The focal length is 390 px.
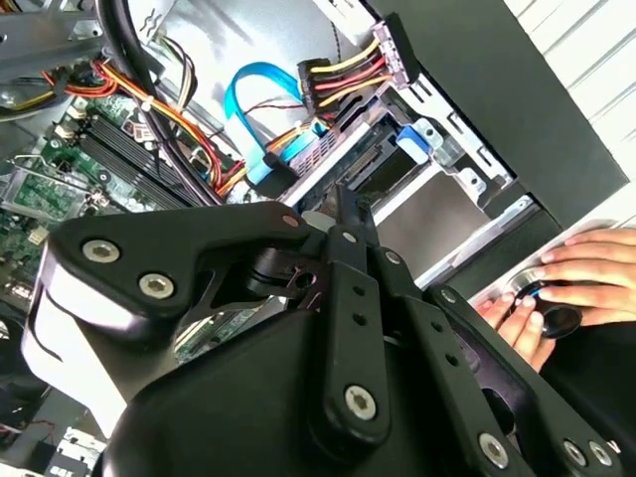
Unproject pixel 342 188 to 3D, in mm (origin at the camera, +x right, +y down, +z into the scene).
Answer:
(10, -19, 158)

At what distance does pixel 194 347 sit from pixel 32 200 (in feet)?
0.710

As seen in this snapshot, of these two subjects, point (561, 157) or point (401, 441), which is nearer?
point (401, 441)

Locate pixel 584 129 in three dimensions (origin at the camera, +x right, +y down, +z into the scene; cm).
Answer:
(11.5, -4.6, 16.7)

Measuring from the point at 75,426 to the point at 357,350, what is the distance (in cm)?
37.9

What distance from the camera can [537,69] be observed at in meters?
0.155

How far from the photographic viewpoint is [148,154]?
0.322 meters

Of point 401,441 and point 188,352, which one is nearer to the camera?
point 401,441

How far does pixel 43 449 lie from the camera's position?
1.013ft

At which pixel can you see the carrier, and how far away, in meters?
(413, 138), 0.180 meters

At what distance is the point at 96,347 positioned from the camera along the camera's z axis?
2.65 inches

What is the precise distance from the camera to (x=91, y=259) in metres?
0.069

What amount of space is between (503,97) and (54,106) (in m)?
0.314

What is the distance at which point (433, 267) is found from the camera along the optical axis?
21.1cm

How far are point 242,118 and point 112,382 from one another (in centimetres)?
10.9

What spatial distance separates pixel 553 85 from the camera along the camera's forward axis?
0.158 m

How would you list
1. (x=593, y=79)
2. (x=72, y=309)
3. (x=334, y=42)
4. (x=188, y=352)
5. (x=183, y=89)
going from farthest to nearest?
(x=188, y=352)
(x=593, y=79)
(x=334, y=42)
(x=183, y=89)
(x=72, y=309)

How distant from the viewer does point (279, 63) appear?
0.310 metres
